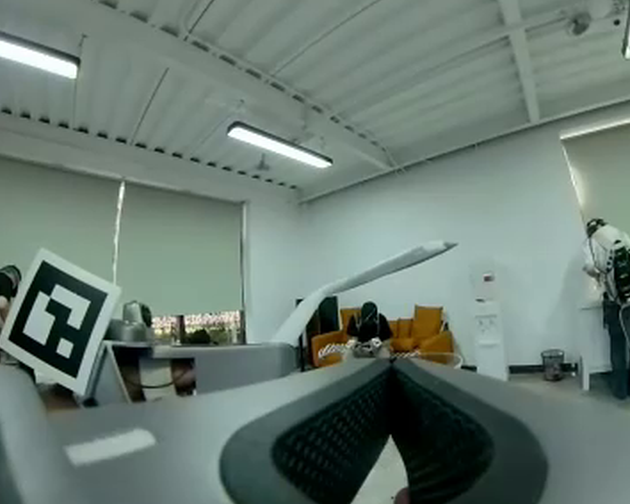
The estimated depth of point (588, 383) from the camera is 134 centimeters.
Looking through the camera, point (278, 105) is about 209 centimeters away.
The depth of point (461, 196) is 265 centimeters.
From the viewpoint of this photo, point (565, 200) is 182 centimeters away.
